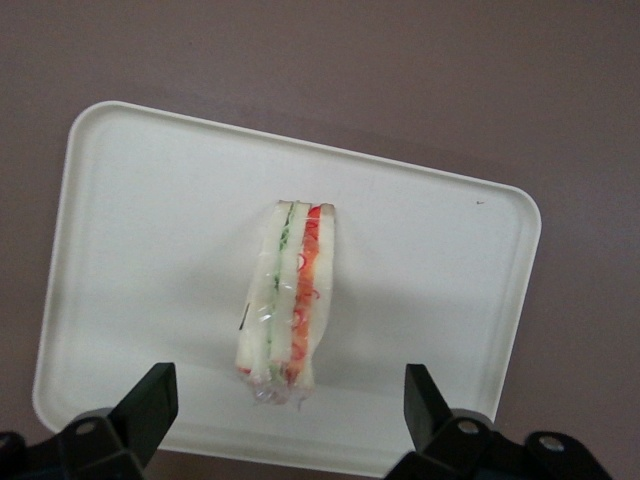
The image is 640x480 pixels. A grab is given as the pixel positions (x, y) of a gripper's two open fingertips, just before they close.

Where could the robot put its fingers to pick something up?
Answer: [[236, 286], [340, 308]]

